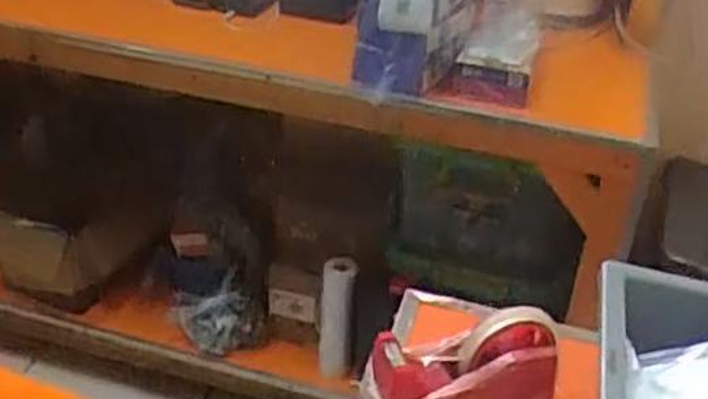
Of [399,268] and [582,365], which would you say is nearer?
[582,365]

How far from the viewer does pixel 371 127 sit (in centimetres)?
148.2

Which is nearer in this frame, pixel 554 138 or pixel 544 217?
pixel 554 138

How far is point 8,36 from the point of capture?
61.73 inches

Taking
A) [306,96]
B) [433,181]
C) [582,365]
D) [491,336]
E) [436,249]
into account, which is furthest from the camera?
[436,249]

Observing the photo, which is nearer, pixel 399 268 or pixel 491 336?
pixel 491 336

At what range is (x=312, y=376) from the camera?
1914 millimetres

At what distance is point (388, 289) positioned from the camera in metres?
1.82

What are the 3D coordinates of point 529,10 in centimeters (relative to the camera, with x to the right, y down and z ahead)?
(31.3, -33.7, 159.6)

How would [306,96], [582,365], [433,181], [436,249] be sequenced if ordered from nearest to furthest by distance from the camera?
1. [582,365]
2. [306,96]
3. [433,181]
4. [436,249]

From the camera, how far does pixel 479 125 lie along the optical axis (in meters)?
1.45

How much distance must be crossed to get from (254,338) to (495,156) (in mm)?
713

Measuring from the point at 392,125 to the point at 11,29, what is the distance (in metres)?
0.69

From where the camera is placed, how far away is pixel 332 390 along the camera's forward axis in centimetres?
191.0

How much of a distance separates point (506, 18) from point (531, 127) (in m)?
0.22

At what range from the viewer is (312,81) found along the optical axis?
1395 mm

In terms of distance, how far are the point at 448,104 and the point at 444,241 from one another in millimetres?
383

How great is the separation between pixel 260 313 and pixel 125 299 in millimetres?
288

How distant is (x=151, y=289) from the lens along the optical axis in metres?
1.89

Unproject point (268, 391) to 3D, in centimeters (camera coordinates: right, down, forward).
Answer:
(-18.3, 41.0, 192.0)

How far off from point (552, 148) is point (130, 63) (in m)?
0.72

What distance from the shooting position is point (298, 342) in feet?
6.26

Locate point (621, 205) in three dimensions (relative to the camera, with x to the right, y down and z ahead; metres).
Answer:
(0.467, 0.011, 1.575)
